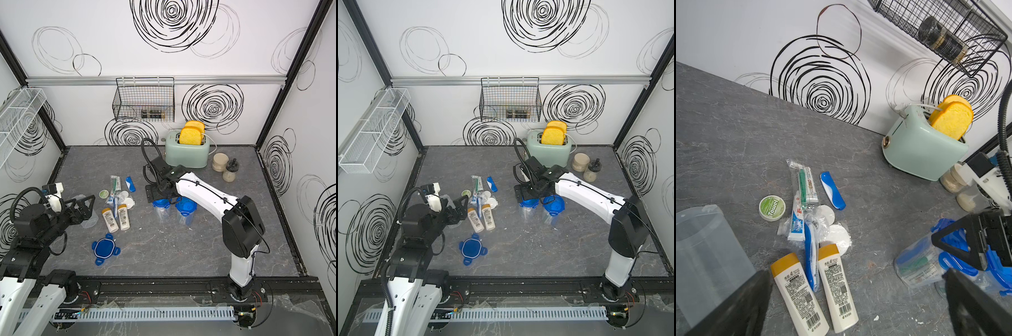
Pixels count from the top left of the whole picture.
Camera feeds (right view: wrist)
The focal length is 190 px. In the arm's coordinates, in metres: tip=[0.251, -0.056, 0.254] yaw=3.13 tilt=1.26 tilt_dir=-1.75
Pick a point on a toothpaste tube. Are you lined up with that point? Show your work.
Toothpaste tube: at (796, 224)
Spot straight below the gripper: (772, 326)
Error right in the image ~ -0.002 m
Error up in the image ~ 0.133 m
Image right, in the arm's axes = (cos(yaw), sin(yaw)) = (cos(3.13), sin(3.13)) = (-1.000, 0.012)
Image up, in the arm's axes = (-sin(yaw), cos(yaw)) = (-0.012, -1.000)
Move = error right * image right + error up * image up = -0.002 * (-1.000, 0.012) + 0.133 * (-0.012, -1.000) = (0.000, -0.133) m
Goal = tip + move = (0.251, -0.056) + (0.000, -0.133) = (0.251, -0.189) m
Distance to move = sqrt(0.000**2 + (-0.133)**2) = 0.133 m
Lined up (within 0.02 m)? 0.133 >= 0.02, so no
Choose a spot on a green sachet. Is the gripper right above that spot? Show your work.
Green sachet: at (806, 181)
Spot straight below the gripper: (772, 326)
Error right in the image ~ -0.001 m
Error up in the image ~ 0.224 m
Image right, in the arm's axes = (cos(yaw), sin(yaw)) = (cos(3.13), sin(3.13)) = (-1.000, 0.012)
Image up, in the arm's axes = (-sin(yaw), cos(yaw)) = (-0.012, -1.000)
Move = error right * image right + error up * image up = -0.001 * (-1.000, 0.012) + 0.224 * (-0.012, -1.000) = (-0.002, -0.224) m
Goal = tip + move = (0.251, -0.056) + (-0.002, -0.224) = (0.249, -0.280) m
Distance to move = sqrt((-0.002)**2 + (-0.224)**2) = 0.224 m
Lined up (within 0.02 m)? 0.224 >= 0.02, so no
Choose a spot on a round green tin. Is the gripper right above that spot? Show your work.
Round green tin: at (772, 208)
Spot straight below the gripper: (772, 326)
Error right in the image ~ -0.048 m
Error up in the image ~ 0.160 m
Image right, in the arm's axes = (cos(yaw), sin(yaw)) = (cos(3.13), sin(3.13)) = (-1.000, 0.012)
Image up, in the arm's axes = (-sin(yaw), cos(yaw)) = (-0.012, -1.000)
Move = error right * image right + error up * image up = -0.048 * (-1.000, 0.012) + 0.160 * (-0.012, -1.000) = (0.046, -0.161) m
Goal = tip + move = (0.251, -0.056) + (0.046, -0.161) = (0.297, -0.217) m
Distance to move = sqrt(0.046**2 + (-0.161)**2) = 0.167 m
Lined up (within 0.02 m)? 0.167 >= 0.02, so no
